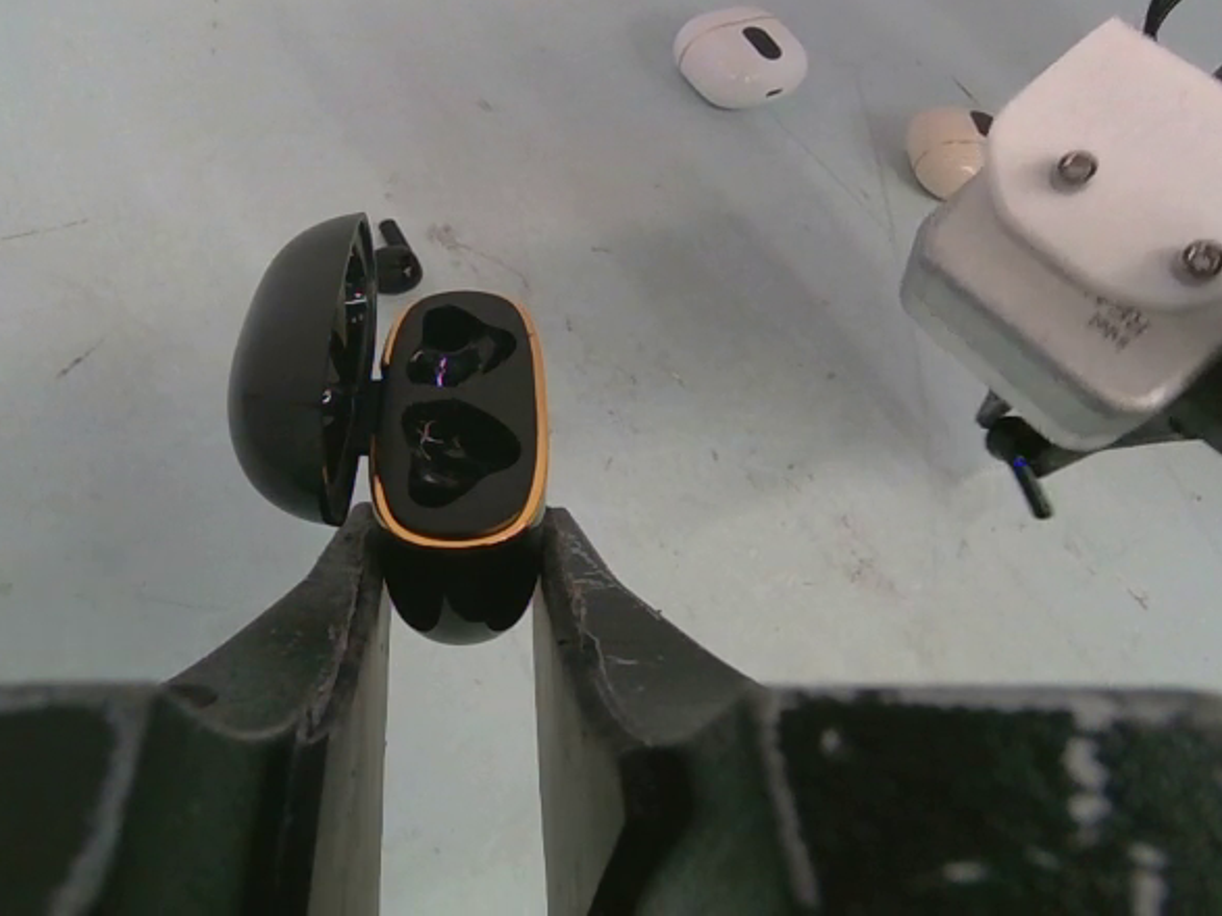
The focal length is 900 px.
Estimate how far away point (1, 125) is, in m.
0.29
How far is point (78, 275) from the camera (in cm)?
26.3
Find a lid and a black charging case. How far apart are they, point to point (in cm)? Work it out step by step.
Lid: at (307, 348), depth ≈ 10.5 cm
Black charging case: at (446, 417), depth ≈ 11.9 cm
Difference in the image plane ≈ 1.8 cm
Depth difference = 11.9 − 10.5 = 1.4 cm
Total distance = √(difference in the image plane² + depth difference²) = √(1.8² + 1.4²) = 2.3 cm
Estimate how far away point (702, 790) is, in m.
0.05
